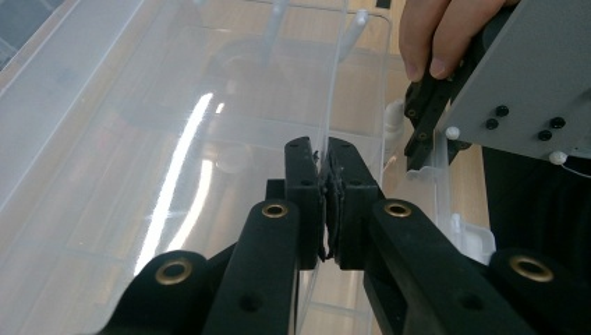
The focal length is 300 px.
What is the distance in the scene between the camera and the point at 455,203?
0.294 meters

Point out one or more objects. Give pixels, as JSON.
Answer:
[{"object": "thin clear plastic wall", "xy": [335, 90]}]

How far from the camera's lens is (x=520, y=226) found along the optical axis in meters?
0.309

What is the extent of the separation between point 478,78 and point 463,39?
0.036 metres

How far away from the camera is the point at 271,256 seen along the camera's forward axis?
0.204 ft

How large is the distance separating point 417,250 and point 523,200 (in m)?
0.351

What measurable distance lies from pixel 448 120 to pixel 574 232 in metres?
0.240

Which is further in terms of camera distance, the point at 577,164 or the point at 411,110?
the point at 577,164

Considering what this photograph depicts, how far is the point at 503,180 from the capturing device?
1.195 feet

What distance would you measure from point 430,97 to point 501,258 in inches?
6.04

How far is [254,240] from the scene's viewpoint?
6.7 centimetres

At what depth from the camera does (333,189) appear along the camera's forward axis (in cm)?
9.2

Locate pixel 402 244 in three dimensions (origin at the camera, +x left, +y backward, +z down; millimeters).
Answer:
(-22, -64, 16)

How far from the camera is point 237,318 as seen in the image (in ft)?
0.158

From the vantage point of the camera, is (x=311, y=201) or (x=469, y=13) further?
(x=469, y=13)

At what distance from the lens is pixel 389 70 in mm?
366

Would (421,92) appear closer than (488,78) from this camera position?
No

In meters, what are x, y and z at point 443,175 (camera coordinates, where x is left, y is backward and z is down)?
(-0.100, -0.204, 0.005)
